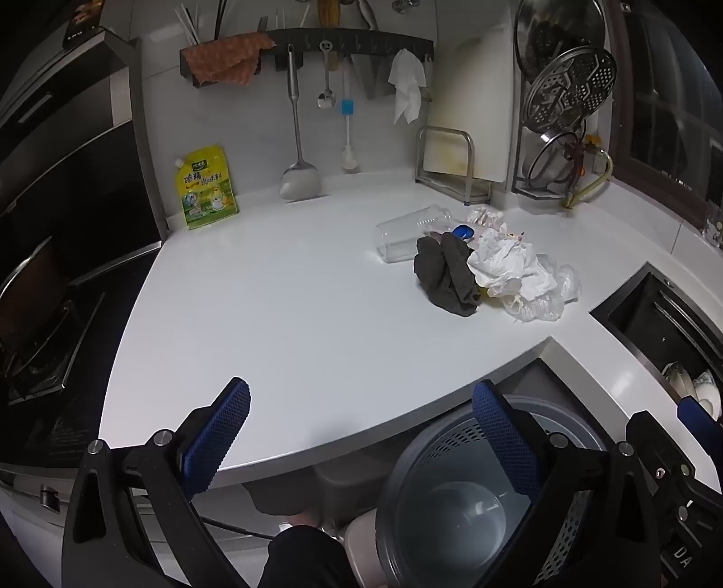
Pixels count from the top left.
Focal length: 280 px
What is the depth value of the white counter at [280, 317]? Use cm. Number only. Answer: 29.3
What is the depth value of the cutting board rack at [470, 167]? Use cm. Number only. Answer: 51.1
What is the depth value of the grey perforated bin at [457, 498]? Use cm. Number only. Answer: 35.4
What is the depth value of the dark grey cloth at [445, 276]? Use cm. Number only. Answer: 29.1
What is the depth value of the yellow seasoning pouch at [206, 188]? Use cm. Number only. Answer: 51.7
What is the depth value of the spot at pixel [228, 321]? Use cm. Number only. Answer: 28.9
